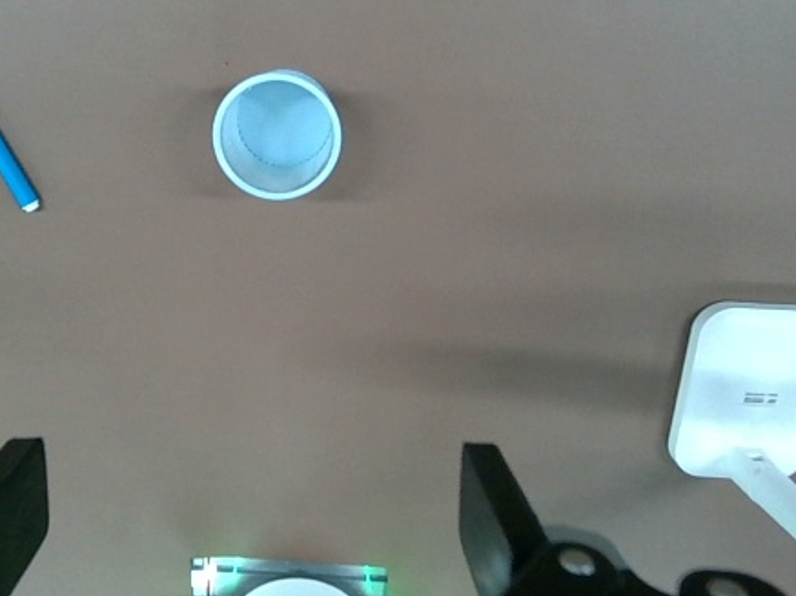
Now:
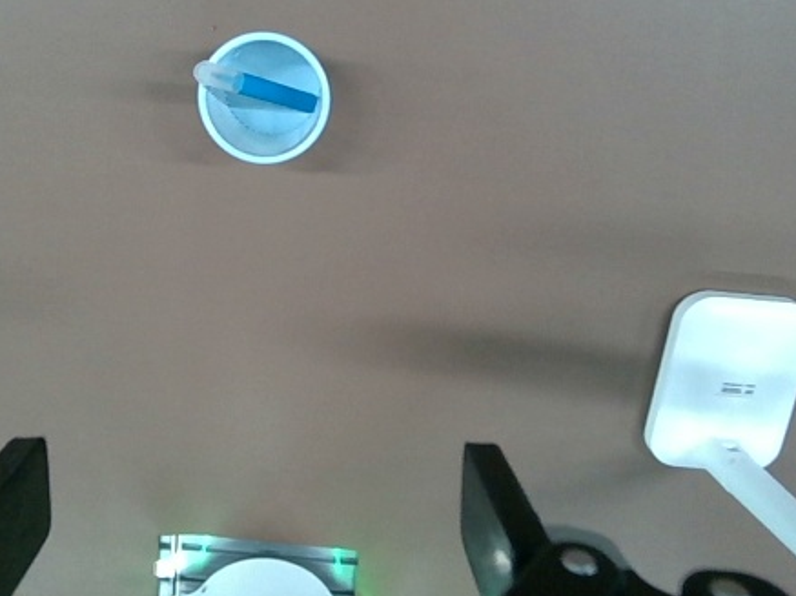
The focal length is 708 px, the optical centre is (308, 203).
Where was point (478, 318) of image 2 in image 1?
[497, 336]
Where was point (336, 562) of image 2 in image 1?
[366, 579]
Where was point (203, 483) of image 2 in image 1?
[232, 507]
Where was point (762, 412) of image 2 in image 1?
[786, 421]
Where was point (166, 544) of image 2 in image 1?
[199, 566]
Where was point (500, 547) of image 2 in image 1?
on the gripper
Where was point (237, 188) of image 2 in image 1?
[255, 219]
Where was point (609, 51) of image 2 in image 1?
[616, 71]
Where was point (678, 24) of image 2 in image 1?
[685, 41]
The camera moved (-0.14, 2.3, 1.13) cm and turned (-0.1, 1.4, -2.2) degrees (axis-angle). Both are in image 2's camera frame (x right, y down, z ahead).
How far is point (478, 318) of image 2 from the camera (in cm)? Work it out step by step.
Match in image 1: (497, 336)
Lens distortion: small
With the camera's turn undone = (497, 336) rotated by (0.1, -1.4, 2.2) degrees = (473, 341)
Disparity in y = 341 - 318 = 23 px
Pixels from centre = 341 - 203 = 138 px
Depth = (focal length × move down - pixels from centre × move ahead) / disparity = (708 × 2.3 - 138 × 1.13) / 23 = (1628.4 - 155.94) / 23 = 1472.46 / 23 = 64.0 cm
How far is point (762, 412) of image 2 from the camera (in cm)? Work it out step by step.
Match in image 1: (786, 421)
Lens distortion: small
With the camera's turn undone = (786, 421) rotated by (0.1, -1.4, 2.2) degrees = (752, 434)
Disparity in y = 434 - 412 = 22 px
Pixels from centre = 434 - 203 = 231 px
Depth = (focal length × move down - pixels from centre × move ahead) / disparity = (708 × 2.3 - 231 × 1.13) / 22 = (1628.4 - 261.03) / 22 = 1367.37 / 22 = 62.2 cm
